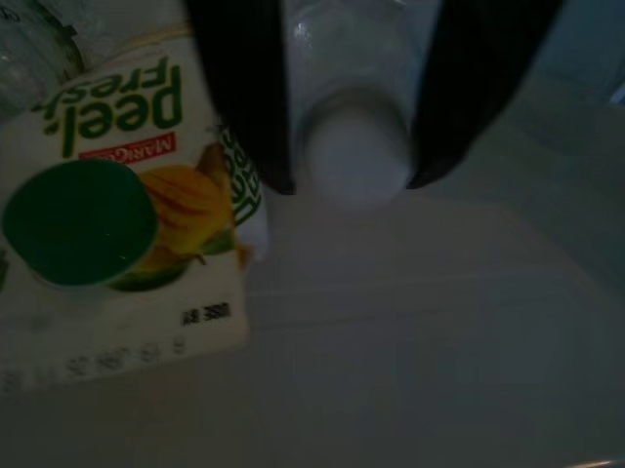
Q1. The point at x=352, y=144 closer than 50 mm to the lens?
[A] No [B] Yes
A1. A

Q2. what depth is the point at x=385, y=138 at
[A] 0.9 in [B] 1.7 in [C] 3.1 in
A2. C

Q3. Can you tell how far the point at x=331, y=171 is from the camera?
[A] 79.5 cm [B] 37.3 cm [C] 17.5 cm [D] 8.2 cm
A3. D

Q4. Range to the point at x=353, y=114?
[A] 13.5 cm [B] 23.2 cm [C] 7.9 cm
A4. C

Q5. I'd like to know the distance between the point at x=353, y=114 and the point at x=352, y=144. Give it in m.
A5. 0.006 m

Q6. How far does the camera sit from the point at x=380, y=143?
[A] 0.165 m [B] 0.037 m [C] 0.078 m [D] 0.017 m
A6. C

